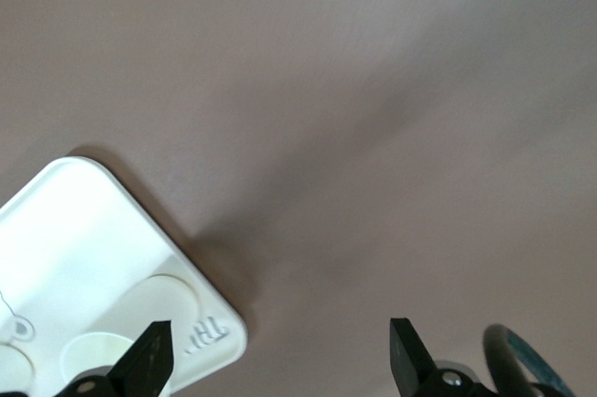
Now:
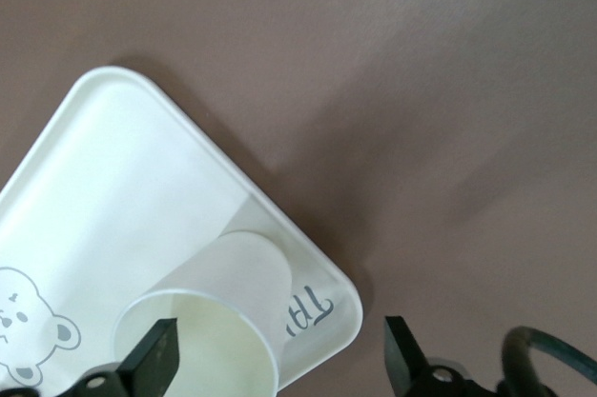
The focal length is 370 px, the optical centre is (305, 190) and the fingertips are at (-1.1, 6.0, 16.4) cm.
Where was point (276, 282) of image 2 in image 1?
[185, 313]
